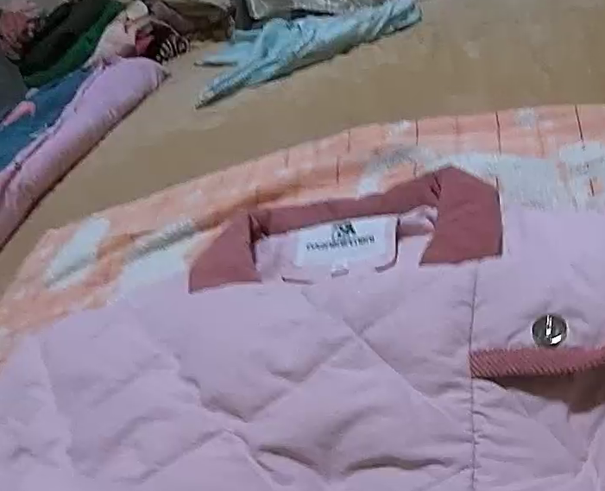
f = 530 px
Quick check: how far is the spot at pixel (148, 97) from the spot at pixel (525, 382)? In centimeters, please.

134.0 centimeters

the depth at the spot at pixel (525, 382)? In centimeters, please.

19.6 centimeters

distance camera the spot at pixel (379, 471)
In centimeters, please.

18.7 centimeters

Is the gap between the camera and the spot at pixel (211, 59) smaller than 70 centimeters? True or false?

false

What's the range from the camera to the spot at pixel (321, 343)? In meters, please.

0.236 meters

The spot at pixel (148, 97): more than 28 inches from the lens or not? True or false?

true

